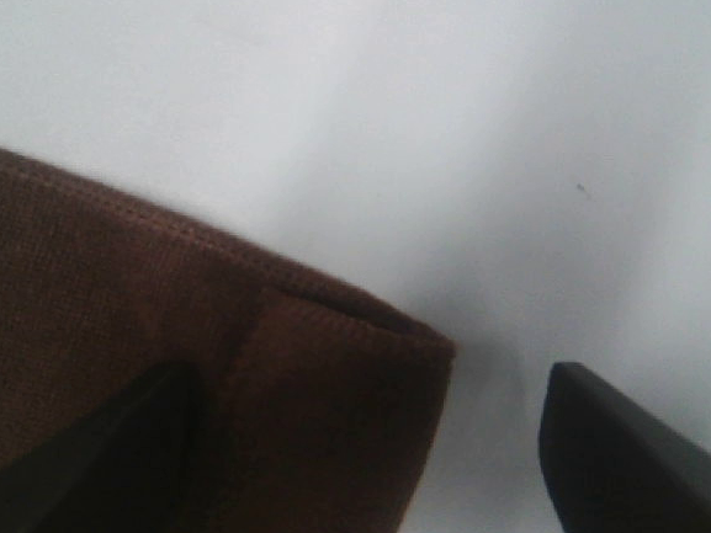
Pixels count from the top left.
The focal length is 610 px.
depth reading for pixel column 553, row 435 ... 4.5 in
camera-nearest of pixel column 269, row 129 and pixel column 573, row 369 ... Pixel column 573, row 369
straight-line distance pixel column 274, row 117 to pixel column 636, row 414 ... 3.7 in
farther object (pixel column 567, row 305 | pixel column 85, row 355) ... Pixel column 567, row 305
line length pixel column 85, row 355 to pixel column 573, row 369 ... 3.6 in
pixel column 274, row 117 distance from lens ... 5.4 in
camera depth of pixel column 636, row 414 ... 3.8 in
